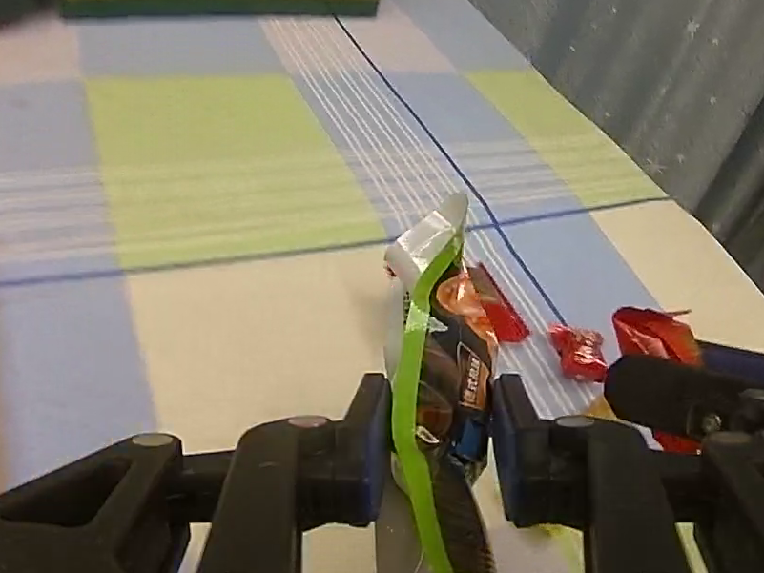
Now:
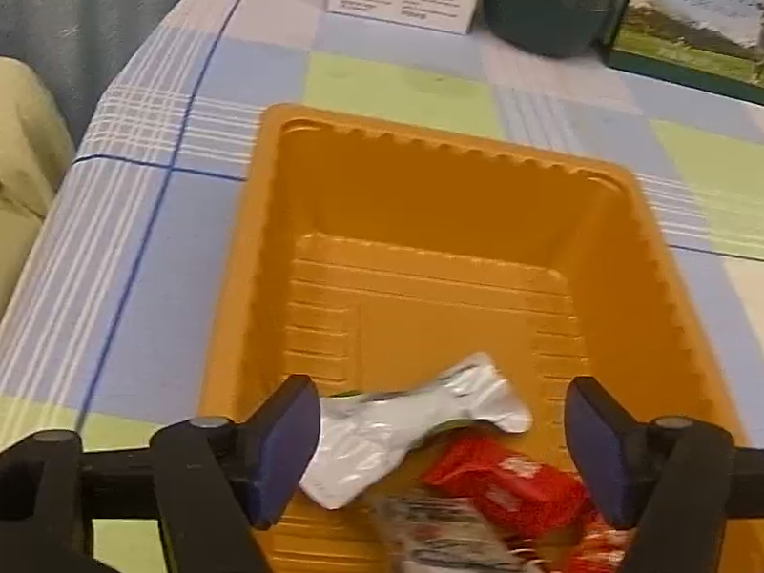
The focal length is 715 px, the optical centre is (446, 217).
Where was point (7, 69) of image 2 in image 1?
out of view
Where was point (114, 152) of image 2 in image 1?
out of view
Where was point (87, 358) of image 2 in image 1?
out of view
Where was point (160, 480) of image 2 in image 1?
on the gripper
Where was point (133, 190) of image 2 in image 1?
out of view
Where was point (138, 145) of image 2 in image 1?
out of view
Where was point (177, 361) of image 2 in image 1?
out of view
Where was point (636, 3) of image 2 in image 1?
out of view
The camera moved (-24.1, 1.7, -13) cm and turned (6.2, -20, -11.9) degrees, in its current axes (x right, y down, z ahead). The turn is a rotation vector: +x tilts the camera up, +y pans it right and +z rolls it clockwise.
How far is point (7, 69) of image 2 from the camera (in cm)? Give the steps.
In image 1: out of view, so can't triangulate
Estimated depth ≈ 74.2 cm
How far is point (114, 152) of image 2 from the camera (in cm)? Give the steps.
In image 1: out of view, so can't triangulate
Estimated depth ≈ 40.3 cm
